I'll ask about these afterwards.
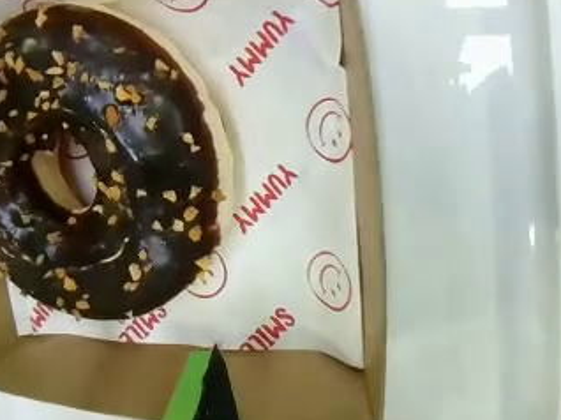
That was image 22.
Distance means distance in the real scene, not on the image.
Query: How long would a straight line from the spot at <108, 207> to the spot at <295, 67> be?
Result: 65 millimetres.
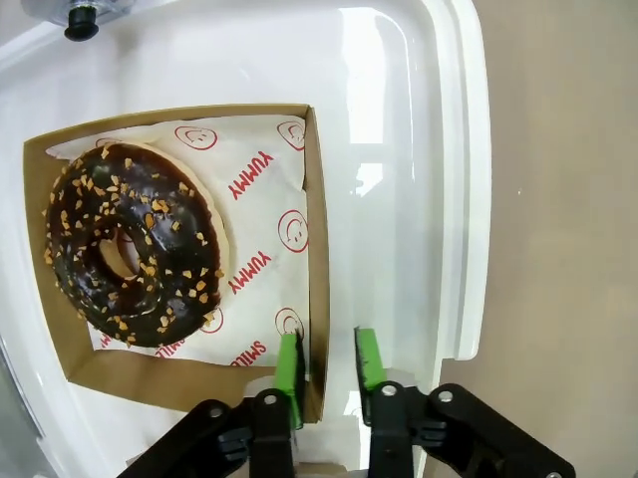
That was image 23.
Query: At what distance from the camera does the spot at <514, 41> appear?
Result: 134 millimetres.
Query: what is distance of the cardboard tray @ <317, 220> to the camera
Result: 144 millimetres.
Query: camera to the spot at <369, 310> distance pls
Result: 165 millimetres.
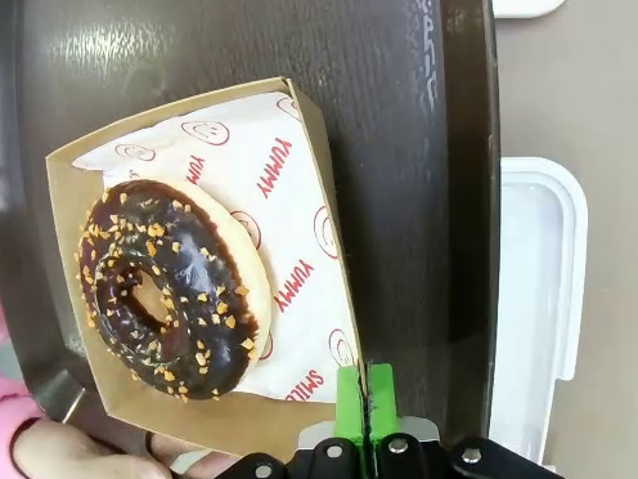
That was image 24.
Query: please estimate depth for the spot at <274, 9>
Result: 165 millimetres.
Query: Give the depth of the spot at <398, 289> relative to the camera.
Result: 175 millimetres.
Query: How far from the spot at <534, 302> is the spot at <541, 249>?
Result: 45 millimetres.
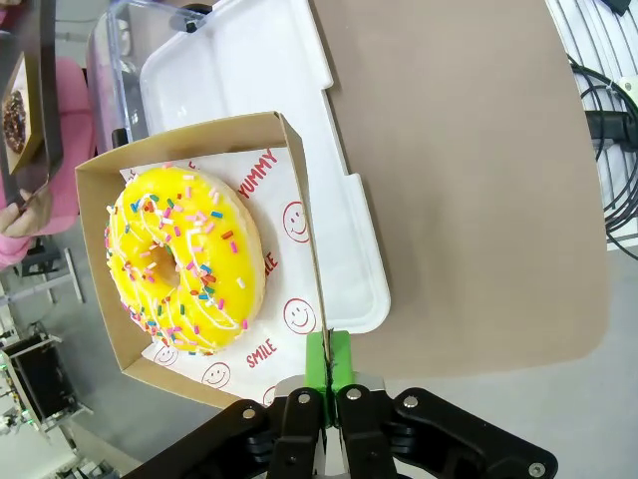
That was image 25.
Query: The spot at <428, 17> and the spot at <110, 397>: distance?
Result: 3918 millimetres.
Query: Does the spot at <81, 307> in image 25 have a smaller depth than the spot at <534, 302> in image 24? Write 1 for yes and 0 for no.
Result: 0
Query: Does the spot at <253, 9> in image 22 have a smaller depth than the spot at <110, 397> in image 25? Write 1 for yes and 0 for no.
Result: 1
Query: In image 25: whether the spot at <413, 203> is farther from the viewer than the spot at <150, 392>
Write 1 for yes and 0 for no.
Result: 0
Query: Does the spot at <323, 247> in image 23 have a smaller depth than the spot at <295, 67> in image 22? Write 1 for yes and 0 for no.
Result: 1
